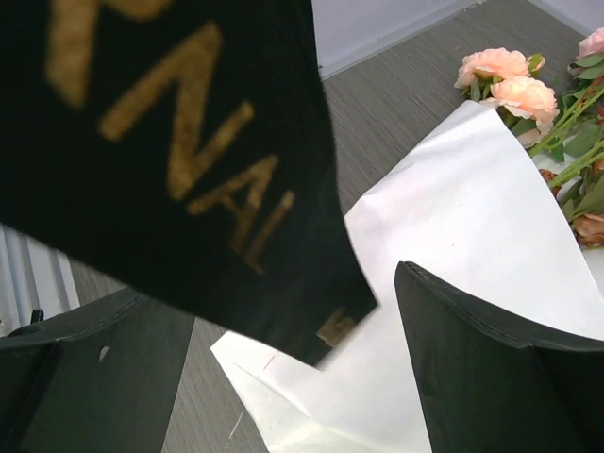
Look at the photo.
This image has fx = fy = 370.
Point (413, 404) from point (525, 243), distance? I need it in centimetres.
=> 16.7
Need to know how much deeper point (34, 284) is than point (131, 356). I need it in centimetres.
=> 30.9
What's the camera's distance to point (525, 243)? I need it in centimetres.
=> 31.8
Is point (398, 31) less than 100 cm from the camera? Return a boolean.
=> True
